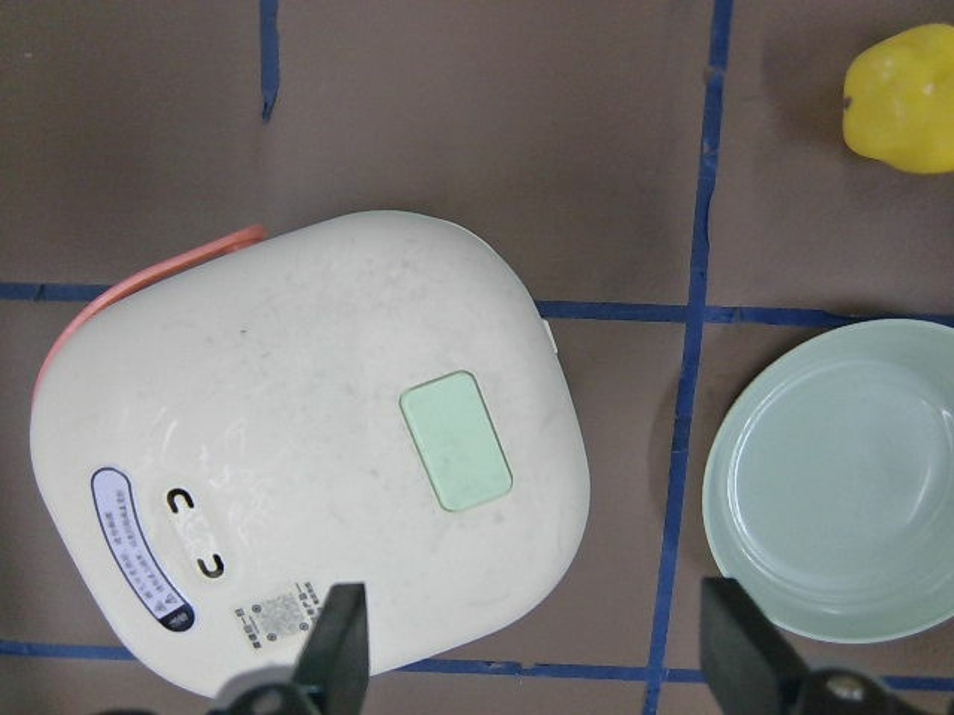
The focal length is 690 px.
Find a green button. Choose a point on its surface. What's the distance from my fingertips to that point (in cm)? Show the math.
Where the fingertips would meet: at (532, 611), depth ≈ 16.0 cm
Green button: at (444, 410), depth ≈ 22.4 cm
Ahead = object depth − fingertip depth = 22.4 − 16.0 = 6.4 cm
Right of the fingertips ≈ -2.4 cm
Down from the fingertips ≈ -4.1 cm
Straight-line distance = √(ahead² + right² + down²) = √(6.4² + (-2.4)² + (-4.1)²) = 8.0 cm
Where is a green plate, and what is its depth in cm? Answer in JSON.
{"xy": [829, 495], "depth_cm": 42.5}
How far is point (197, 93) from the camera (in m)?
0.382
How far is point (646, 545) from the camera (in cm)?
43.9
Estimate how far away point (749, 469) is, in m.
0.417
